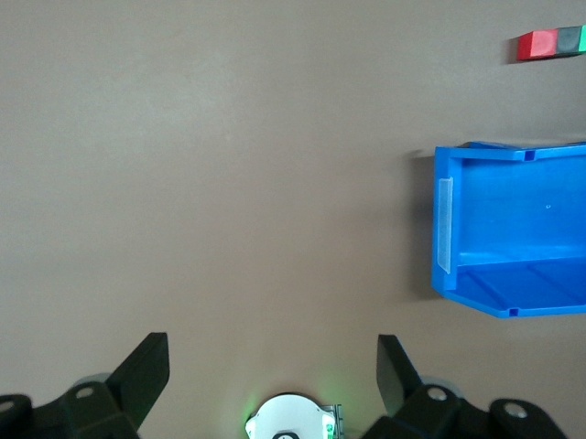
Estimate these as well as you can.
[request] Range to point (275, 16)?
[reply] 52 cm.
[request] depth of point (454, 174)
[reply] 51 cm.
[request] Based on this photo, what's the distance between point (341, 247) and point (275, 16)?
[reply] 38 cm.
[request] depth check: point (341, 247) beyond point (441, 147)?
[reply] Yes.
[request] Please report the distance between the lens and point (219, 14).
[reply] 52 cm.
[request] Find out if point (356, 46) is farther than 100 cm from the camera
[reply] No.
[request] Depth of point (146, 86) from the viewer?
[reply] 55 cm.
